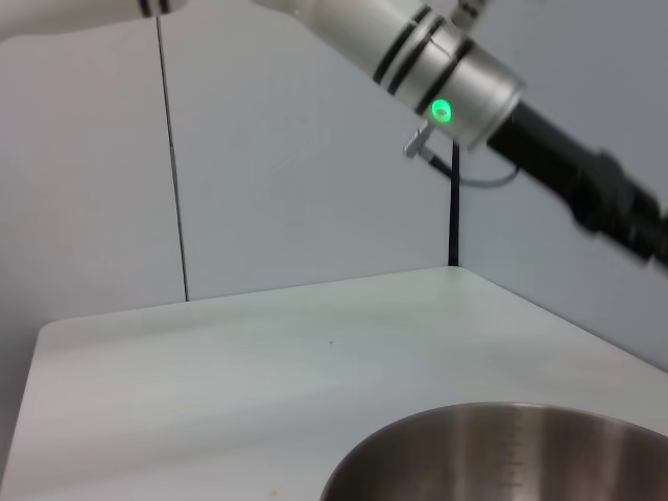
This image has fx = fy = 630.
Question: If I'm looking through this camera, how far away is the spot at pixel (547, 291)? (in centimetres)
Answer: 79.7 cm

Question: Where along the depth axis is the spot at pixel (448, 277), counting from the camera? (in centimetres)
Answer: 93.6 cm

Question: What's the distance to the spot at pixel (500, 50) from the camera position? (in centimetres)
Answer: 82.1 cm

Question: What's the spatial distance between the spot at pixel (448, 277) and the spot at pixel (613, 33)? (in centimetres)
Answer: 40.7 cm

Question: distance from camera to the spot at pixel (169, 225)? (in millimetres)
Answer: 822 mm

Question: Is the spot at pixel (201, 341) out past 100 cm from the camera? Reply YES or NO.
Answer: NO

